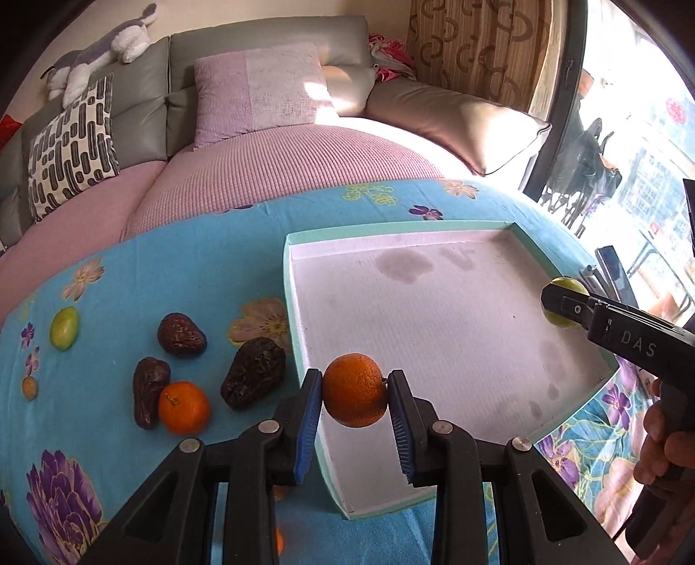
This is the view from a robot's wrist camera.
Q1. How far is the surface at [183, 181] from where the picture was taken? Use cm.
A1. about 39 cm

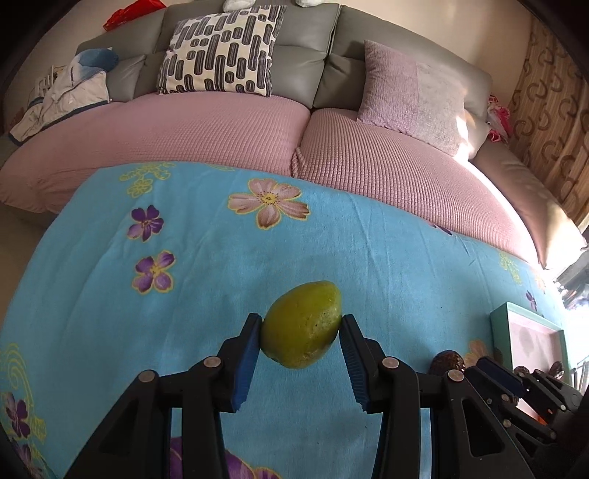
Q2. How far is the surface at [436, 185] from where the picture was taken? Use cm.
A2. about 37 cm

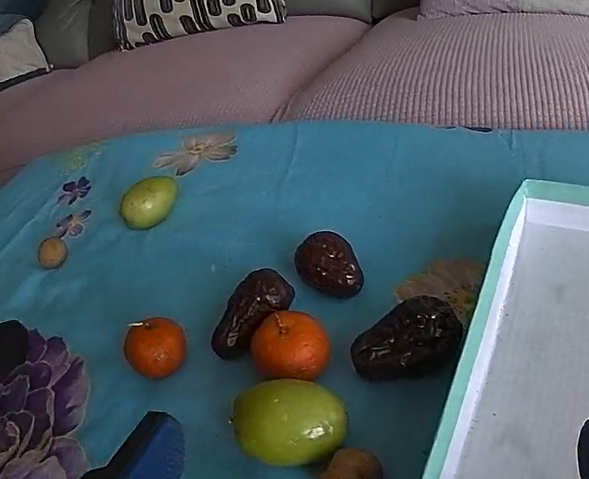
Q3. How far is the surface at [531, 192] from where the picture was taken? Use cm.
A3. about 28 cm

